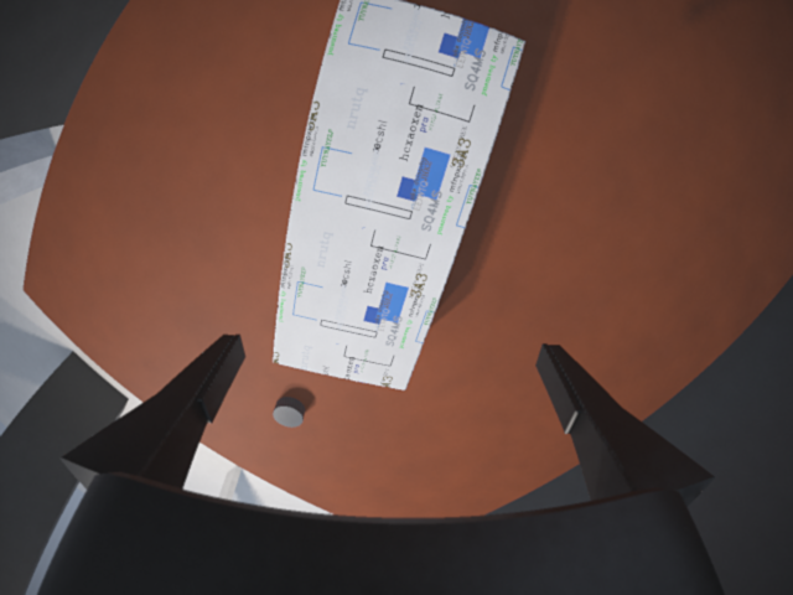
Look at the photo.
**Distance from the jaw tips to the box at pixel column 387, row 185 along the approach axis, in mm? Return JSON.**
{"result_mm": 85}

**Distance from the jaw tips to the cap along the approach axis, in mm? Return JSON.**
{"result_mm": 114}

**Distance from the jaw tips to the spot at pixel column 568, row 24 along the approach axis, in mm? Return JSON.**
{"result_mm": 133}

**Distance from the jaw tips to the spot at pixel column 317, row 466 along the approach axis, in mm? Return JSON.**
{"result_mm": 125}

**Distance from the jaw tips to the spot at pixel column 450, row 150 along the approach axis, in mm? Return JSON.**
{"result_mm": 86}

